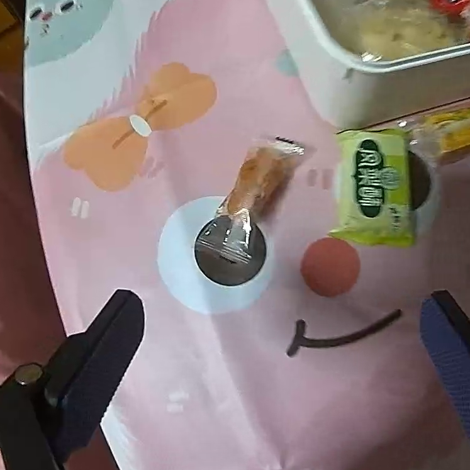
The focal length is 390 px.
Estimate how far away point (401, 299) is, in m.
0.214
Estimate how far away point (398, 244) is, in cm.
21.9
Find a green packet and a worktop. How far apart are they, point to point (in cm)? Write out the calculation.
Green packet: at (373, 189), depth ~ 21.3 cm
Worktop: at (216, 425), depth ~ 19.3 cm
Gap across the image ~ 16.3 cm
Depth gap = 21.3 - 19.3 = 2.0 cm
Total distance = sqrt(gap across the image**2 + depth gap**2) = sqrt(16.3**2 + 2.0**2) = 16.4 cm
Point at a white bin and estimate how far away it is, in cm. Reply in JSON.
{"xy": [406, 79], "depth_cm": 17.2}
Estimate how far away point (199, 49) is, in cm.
25.8
